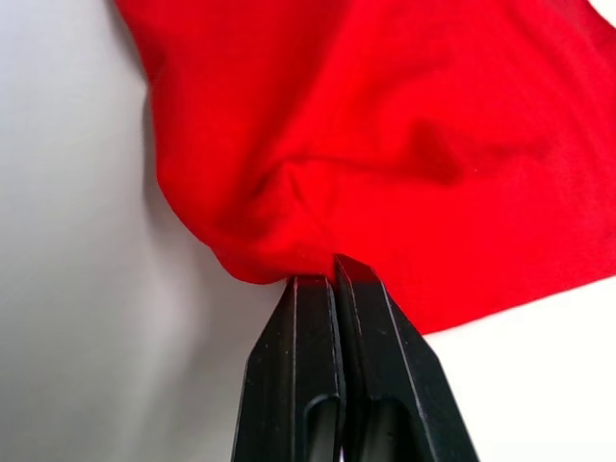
Estimate the true distance between the fabric at pixel (288,231) and the surface at (346,125). Don't use digits.
six centimetres
The surface at (527,24) to the surface at (227,203), how far? Don't use digits.
nineteen centimetres
Is the surface at (173,196) or the surface at (464,241) the nearer one?
the surface at (173,196)
